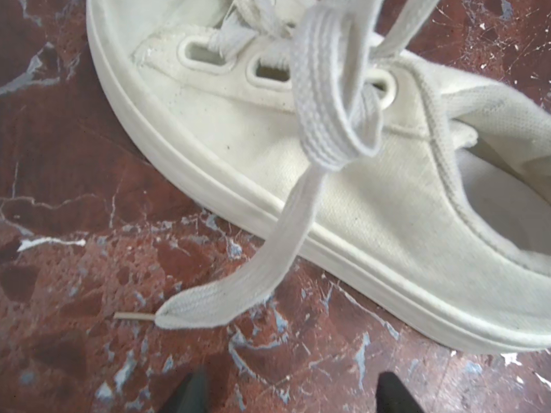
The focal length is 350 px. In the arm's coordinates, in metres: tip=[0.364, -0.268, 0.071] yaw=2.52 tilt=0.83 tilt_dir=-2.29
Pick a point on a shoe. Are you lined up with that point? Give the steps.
Shoe: at (391, 166)
Spot straight below the gripper: (273, 372)
Gap right in the image ≈ 0.029 m
Gap up in the image ≈ 0.057 m
Image right, in the arm's axes = (cos(yaw), sin(yaw)) = (cos(2.52), sin(2.52)) = (-0.813, 0.582)
Image up, in the arm's axes = (-sin(yaw), cos(yaw)) = (-0.582, -0.813)
Move = gap right * image right + gap up * image up = 0.029 * (-0.813, 0.582) + 0.057 * (-0.582, -0.813) = (-0.057, -0.029) m
Target = tip + move = (0.364, -0.268) + (-0.057, -0.029) = (0.307, -0.297) m
Distance to move = sqrt((-0.057)^2 + (-0.029)^2) = 0.064 m
Lined up (within 0.02 m)? 0.064 >= 0.02, so no
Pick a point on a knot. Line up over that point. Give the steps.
Knot: at (340, 117)
Spot straight below the gripper: (273, 372)
Gap right in the image ≈ 0.006 m
Gap up in the image ≈ 0.053 m
Image right, in the arm's axes = (cos(yaw), sin(yaw)) = (cos(2.52), sin(2.52)) = (-0.813, 0.582)
Image up, in the arm's axes = (-sin(yaw), cos(yaw)) = (-0.582, -0.813)
Move = gap right * image right + gap up * image up = 0.006 * (-0.813, 0.582) + 0.053 * (-0.582, -0.813) = (-0.036, -0.040) m
Target = tip + move = (0.364, -0.268) + (-0.036, -0.040) = (0.328, -0.308) m
Distance to move = sqrt((-0.036)^2 + (-0.040)^2) = 0.054 m
Lined up before moving (within 0.02 m)? 0.054 >= 0.02, so no
